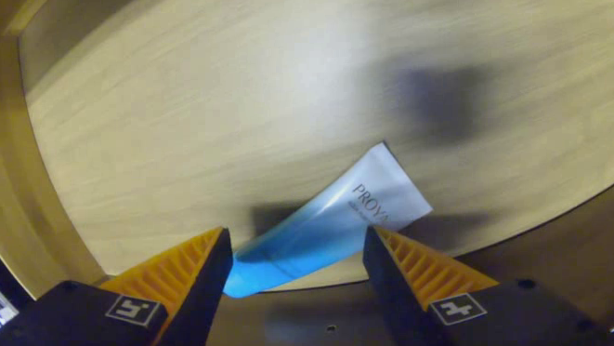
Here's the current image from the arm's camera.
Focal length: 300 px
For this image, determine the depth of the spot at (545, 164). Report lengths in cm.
about 12.7 cm
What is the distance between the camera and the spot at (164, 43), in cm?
about 14.3 cm
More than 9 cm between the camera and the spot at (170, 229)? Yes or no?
yes
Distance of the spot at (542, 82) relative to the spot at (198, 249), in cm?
about 19.4 cm
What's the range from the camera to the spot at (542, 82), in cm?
about 11.2 cm
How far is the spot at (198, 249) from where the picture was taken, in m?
about 0.128 m
